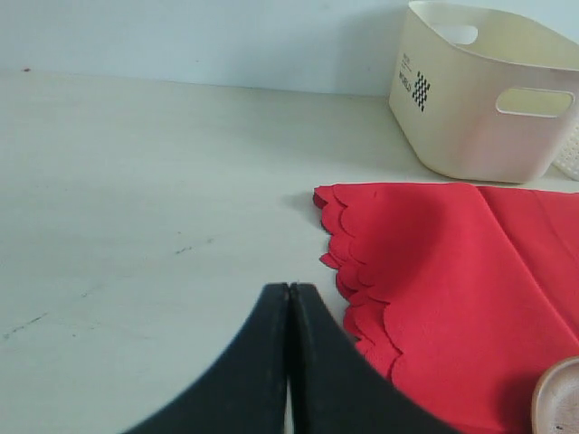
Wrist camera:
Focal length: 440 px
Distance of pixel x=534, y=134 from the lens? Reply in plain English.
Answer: It's about 18.0in away.
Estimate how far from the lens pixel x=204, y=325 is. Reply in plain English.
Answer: Roughly 12.3in from the viewpoint.
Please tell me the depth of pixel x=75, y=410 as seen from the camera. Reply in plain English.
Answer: Approximately 10.2in.
